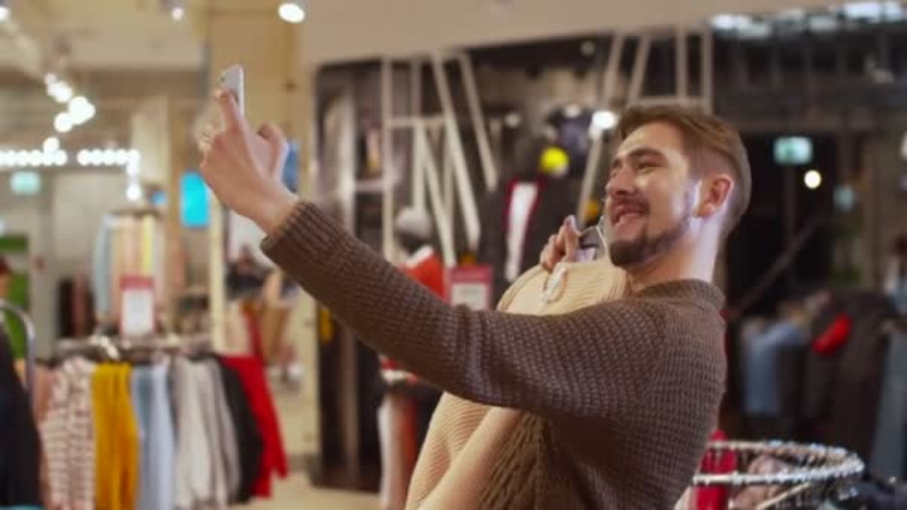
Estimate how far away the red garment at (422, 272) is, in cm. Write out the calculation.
Opposite edges: (403, 263), (446, 293)
Physical span ≈ 25.4 cm
Apparent span = sqrt((446 - 403)^2 + (293 - 263)^2) = 52 px
Focal length ≈ 1290 px
Distance = focal length * physical span / apparent span = 1290 * 25.4 / 52 = 630.1 cm
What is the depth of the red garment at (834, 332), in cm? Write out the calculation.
Opposite edges: (850, 317), (815, 354)
Physical span ≈ 25.4 cm
Apparent span = sqrt((850 - 815)^2 + (354 - 317)^2) = 51 px
Distance = focal length * physical span / apparent span = 1290 * 25.4 / 51 = 642.5 cm
